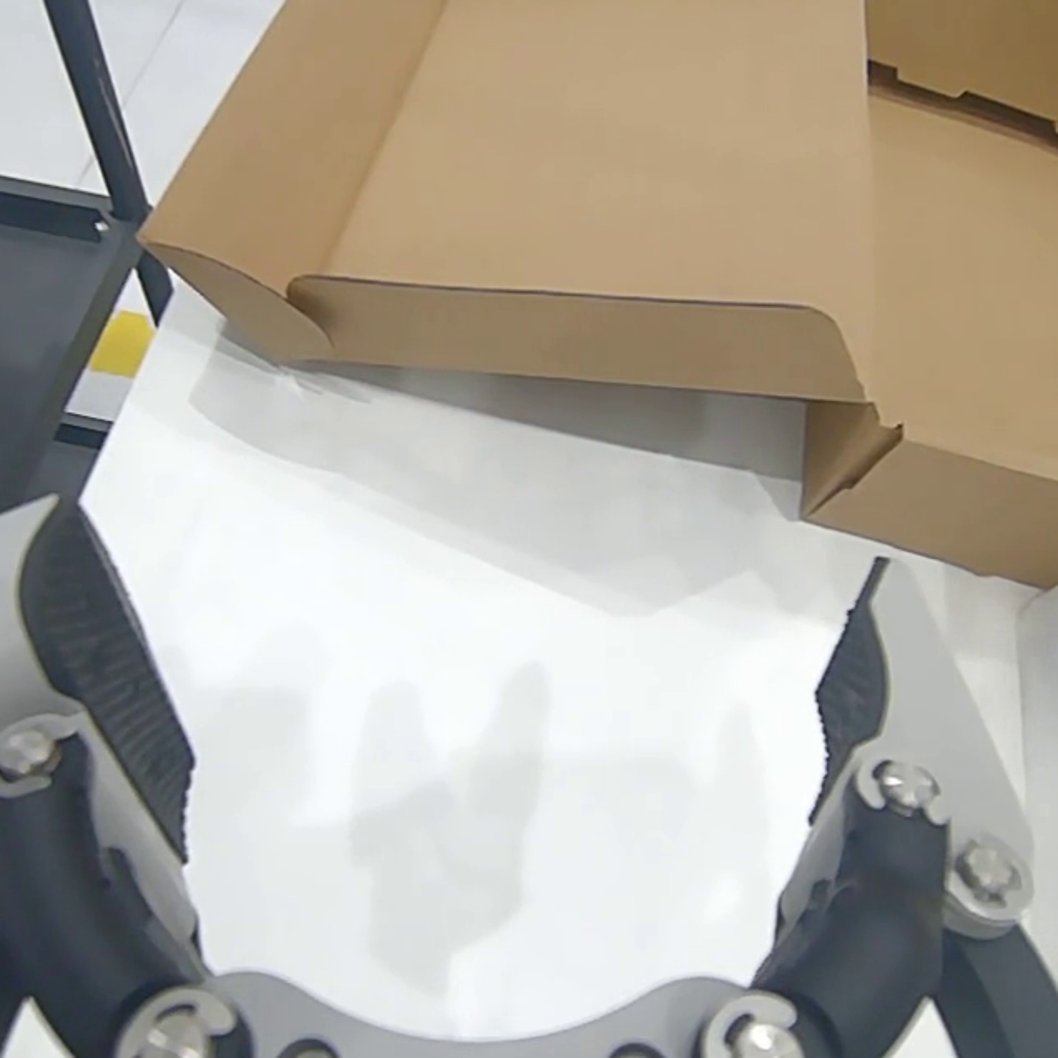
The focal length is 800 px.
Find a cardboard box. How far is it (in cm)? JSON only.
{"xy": [548, 118], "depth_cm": 34.5}
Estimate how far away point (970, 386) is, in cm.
34.4
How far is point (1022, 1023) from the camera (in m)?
0.074
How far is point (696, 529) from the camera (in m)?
0.299
